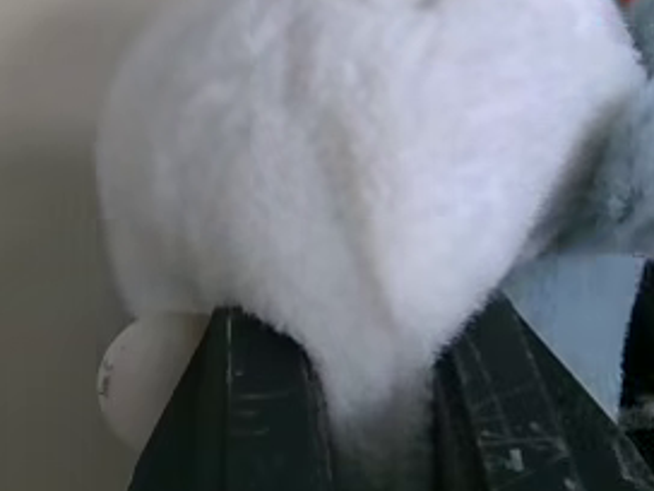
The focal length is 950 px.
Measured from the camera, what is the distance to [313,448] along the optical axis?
6.6cm

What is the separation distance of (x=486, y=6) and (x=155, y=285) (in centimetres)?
4.0

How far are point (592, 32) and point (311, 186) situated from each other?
34 millimetres

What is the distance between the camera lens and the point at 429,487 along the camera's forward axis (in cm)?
7.6

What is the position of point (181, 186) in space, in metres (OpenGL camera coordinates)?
(-0.013, 0.005, -0.083)

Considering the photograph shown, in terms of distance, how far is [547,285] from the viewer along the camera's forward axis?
9.2cm

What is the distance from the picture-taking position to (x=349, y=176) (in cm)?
7.5

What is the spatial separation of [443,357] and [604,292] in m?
0.03

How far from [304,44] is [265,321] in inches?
0.95

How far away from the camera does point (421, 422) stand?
0.07 metres

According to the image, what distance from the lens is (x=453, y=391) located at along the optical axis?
0.236 ft

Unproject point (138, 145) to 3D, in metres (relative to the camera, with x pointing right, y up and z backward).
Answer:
(-0.019, 0.010, -0.091)

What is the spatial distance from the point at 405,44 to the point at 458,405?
3.1cm

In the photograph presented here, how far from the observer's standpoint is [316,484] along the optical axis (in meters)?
0.06

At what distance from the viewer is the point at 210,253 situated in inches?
3.14

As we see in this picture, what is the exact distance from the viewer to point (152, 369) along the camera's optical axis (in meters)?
0.09

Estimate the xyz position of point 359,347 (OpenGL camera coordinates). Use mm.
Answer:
(2, -8, -74)
